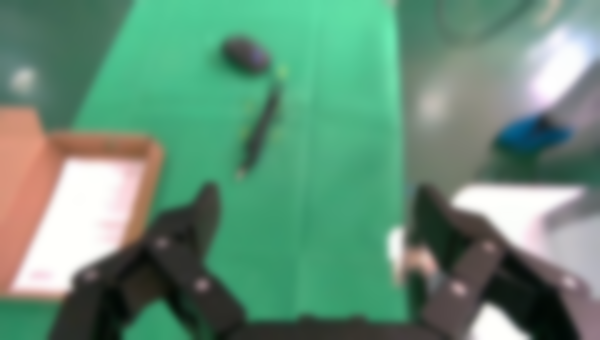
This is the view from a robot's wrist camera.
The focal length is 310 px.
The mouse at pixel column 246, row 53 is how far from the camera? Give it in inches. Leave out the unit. 21.9
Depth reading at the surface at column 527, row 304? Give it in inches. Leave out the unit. 3.8
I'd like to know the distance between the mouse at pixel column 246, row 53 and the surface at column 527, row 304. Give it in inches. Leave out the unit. 21.9
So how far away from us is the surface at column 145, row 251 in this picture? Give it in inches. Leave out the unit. 4.2
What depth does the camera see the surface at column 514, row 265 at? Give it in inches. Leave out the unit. 4.1
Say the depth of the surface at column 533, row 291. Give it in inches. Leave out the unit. 3.7
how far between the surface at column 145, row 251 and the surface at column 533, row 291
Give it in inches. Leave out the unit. 5.0
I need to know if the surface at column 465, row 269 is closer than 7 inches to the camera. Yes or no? Yes.
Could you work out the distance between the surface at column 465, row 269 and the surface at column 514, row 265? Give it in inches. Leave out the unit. 1.0
